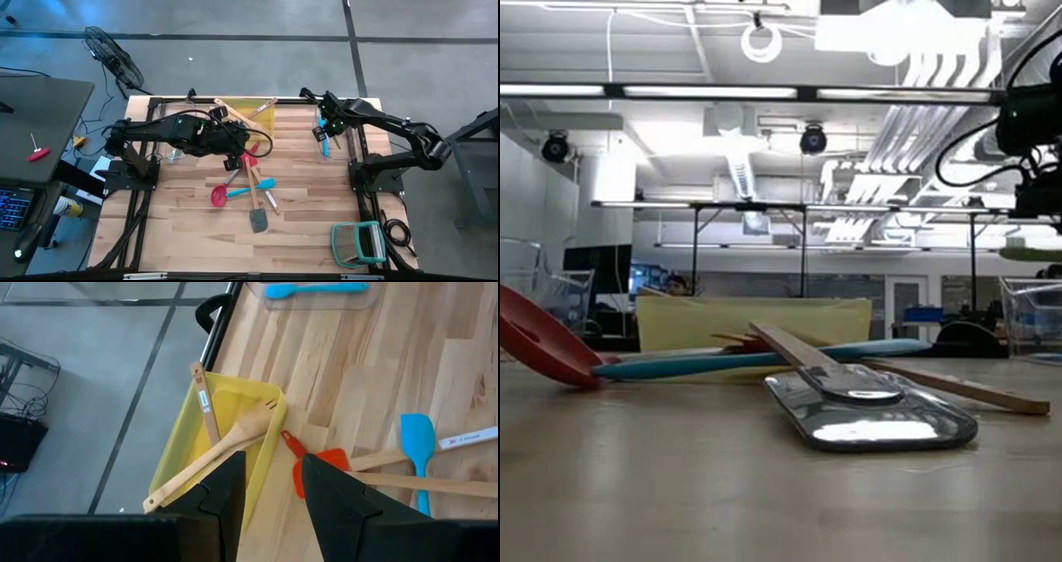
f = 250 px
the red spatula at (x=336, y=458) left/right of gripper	Right.
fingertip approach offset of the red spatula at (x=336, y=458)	0.235 m.
